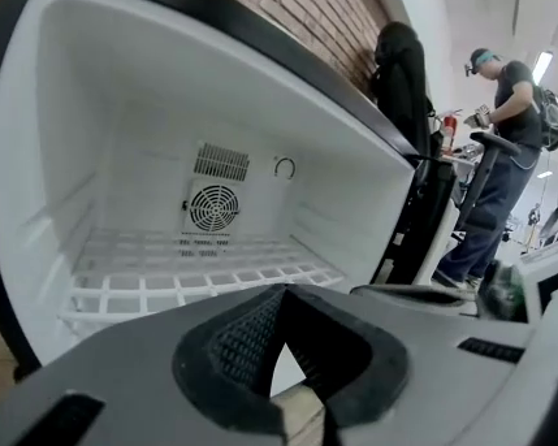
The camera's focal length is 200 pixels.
Q: which one is more distant the point at 341,118 or the open fridge located at 112,118
A: The open fridge located at 112,118.
Q: Need the closer of the point at 239,20 and the point at 433,207 to the camera.
A: The point at 239,20.
Q: From this vantage point, how far off is the point at 271,251? A rough figure will do.
A: 14 inches.
